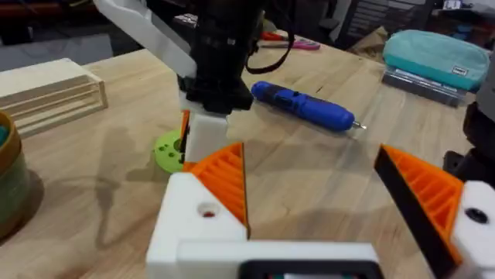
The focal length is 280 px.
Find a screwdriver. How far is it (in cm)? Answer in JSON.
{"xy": [305, 105], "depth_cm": 52.3}
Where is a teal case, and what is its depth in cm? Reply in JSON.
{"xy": [437, 53], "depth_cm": 71.9}
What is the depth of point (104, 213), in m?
0.323
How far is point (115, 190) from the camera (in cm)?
35.1
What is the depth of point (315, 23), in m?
1.773
